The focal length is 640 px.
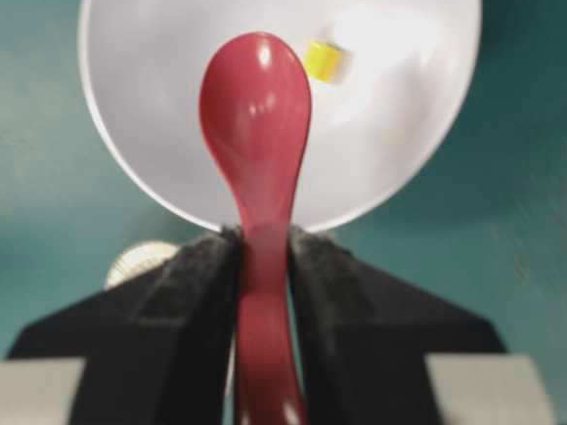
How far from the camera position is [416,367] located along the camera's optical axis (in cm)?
7.7

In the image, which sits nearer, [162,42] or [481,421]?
[481,421]

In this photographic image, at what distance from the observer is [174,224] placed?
0.309m

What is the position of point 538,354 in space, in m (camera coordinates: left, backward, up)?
(-0.109, -0.273, -0.061)

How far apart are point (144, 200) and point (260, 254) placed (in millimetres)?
168

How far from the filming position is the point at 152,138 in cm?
25.7

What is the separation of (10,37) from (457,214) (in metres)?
0.236

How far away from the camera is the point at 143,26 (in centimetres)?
26.2

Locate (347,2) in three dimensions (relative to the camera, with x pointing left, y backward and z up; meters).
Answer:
(-0.027, -0.267, 0.088)

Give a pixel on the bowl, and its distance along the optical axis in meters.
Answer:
(398, 128), 0.248 meters

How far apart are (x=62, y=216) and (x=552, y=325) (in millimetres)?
239

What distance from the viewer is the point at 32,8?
1.036ft

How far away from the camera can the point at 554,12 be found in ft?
0.834

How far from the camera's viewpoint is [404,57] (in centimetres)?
25.8

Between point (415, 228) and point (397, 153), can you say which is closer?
point (397, 153)

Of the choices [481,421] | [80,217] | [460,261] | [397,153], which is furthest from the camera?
[80,217]

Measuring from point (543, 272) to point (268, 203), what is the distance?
155mm

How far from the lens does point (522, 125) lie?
0.262m
